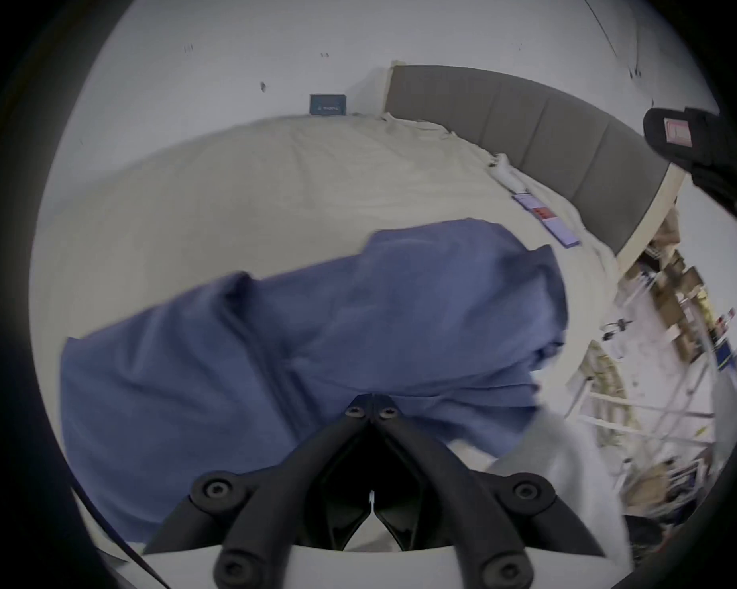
### How far into the scene is point (x=306, y=315), counting from the camera? Use inches.
approx. 5.6 inches

### How far into the scene is point (x=277, y=453), counting from the camera? Use inches.
approx. 3.8 inches

### How far into the scene is point (x=557, y=244), counting from the camera? Use inches.
approx. 11.6 inches

### How far into the scene is point (x=231, y=165), counting from the camera? Use inches.
approx. 12.4 inches

